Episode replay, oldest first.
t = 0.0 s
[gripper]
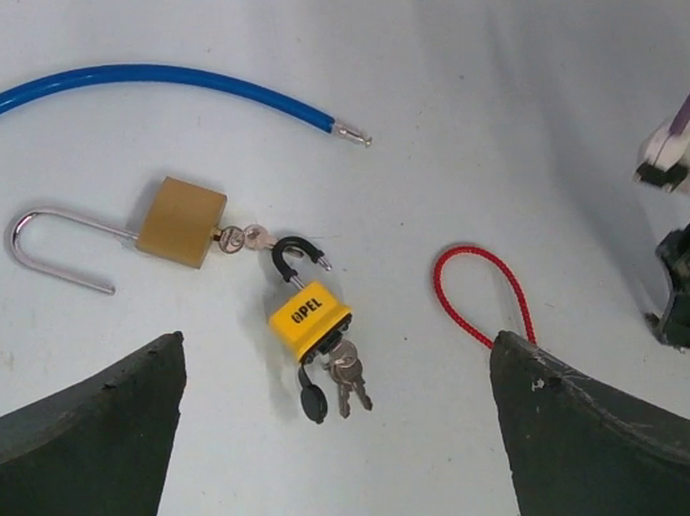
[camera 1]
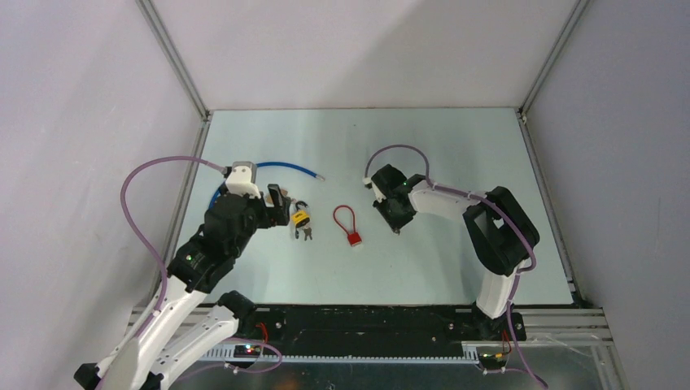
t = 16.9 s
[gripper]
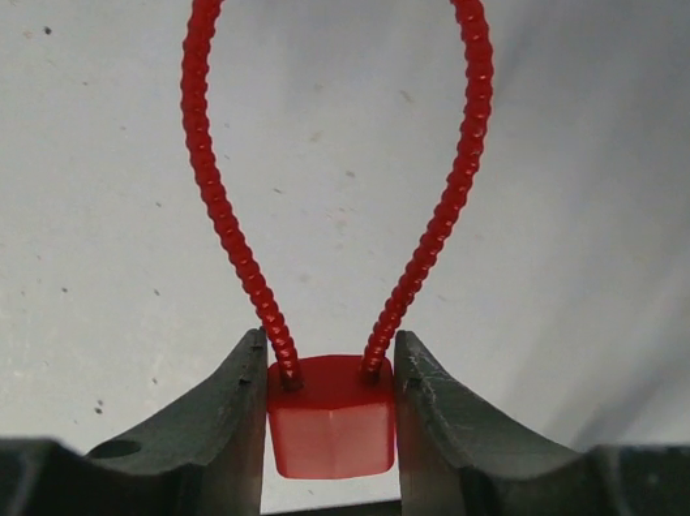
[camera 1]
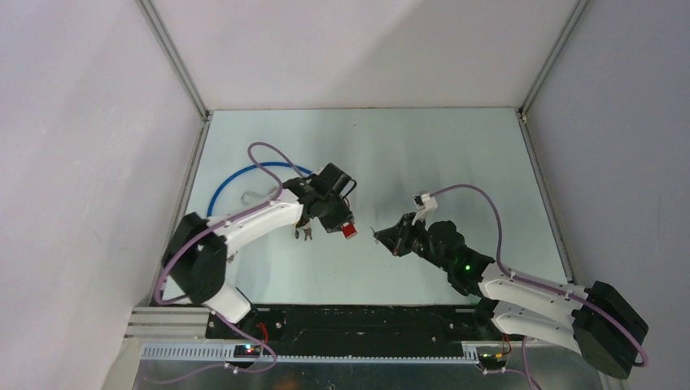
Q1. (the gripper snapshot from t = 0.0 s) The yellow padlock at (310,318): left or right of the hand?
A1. Left.

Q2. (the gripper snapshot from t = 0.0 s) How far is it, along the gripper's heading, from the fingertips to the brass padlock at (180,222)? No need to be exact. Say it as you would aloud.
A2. Nineteen centimetres.

